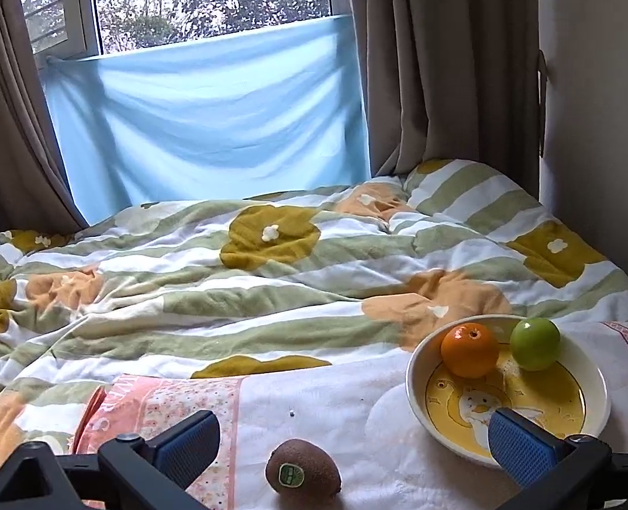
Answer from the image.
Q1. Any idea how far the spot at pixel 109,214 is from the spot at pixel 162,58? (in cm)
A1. They're about 63.5 cm apart.

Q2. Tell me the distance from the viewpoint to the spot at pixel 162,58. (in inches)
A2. Estimated at 54.7 in.

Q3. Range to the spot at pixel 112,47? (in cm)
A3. Its depth is about 137.2 cm.

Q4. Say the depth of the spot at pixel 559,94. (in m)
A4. 1.198 m from the camera.

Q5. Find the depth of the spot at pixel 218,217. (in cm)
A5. The depth is 120.1 cm.

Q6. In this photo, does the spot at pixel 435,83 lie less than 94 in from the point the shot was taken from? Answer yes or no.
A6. yes

